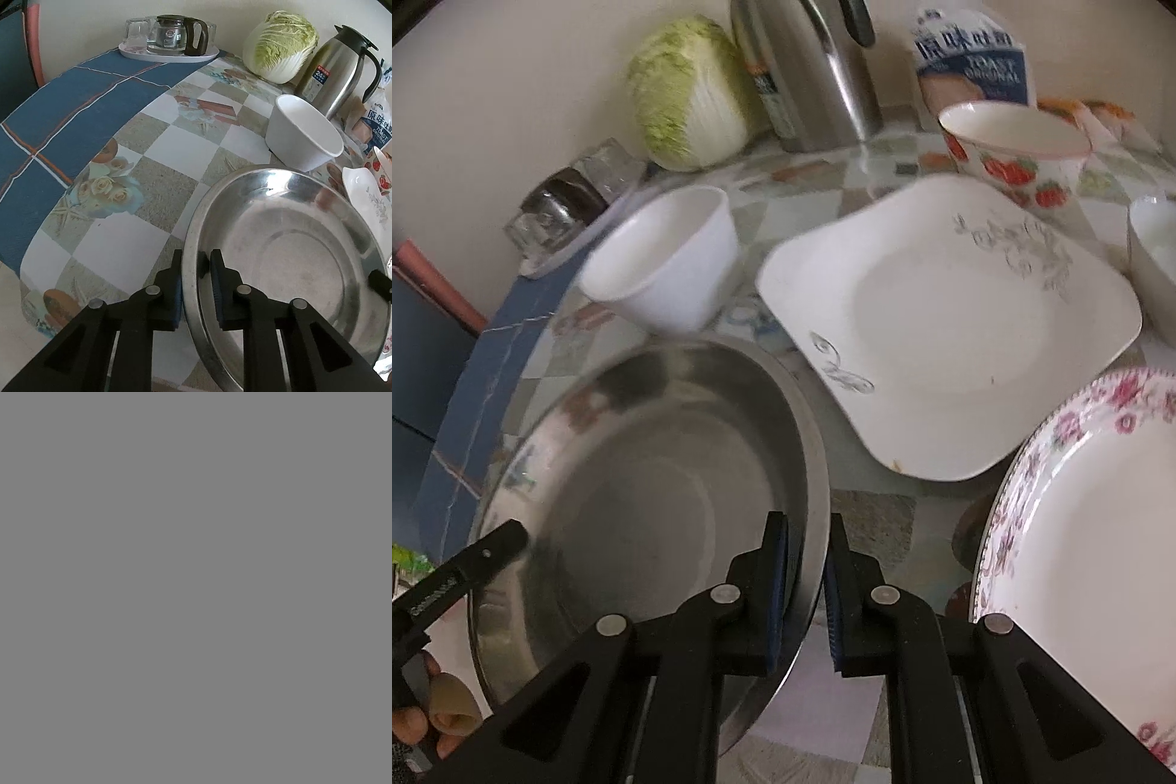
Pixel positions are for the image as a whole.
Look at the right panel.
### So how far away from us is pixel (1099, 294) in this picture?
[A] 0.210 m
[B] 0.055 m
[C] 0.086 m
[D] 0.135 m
[D]

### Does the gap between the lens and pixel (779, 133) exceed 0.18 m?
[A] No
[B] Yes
[B]

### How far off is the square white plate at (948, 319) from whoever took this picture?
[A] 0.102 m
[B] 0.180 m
[B]

